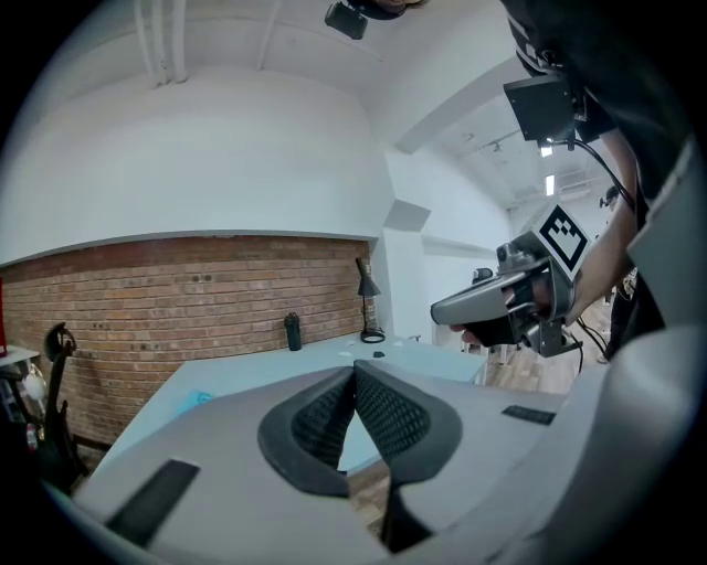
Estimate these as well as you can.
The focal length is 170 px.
From where this photo was taken, how far away is the spot at x=236, y=167? Tell me briefly.
The camera is 70.4 cm from the spot at x=236, y=167.

I'd like the distance from the camera to the spot at x=365, y=403. Tell me briefly.
Its depth is about 8.5 cm.

Depth reading at the spot at x=466, y=320? Tell me briefly.
14.5 cm, roughly.

Range to the spot at x=414, y=158? Tell me briefly.
It's roughly 115.7 cm from the lens.

The spot at x=307, y=298 — depth? Tell me briefly.
It's 100.4 cm away.

I want to know how far the spot at x=236, y=167 is from the spot at x=357, y=220. Tell me briefly.
~79.4 cm

Now find how far the spot at x=307, y=298 is from the spot at x=365, y=403. Tell me briefly.
Around 96.2 cm.

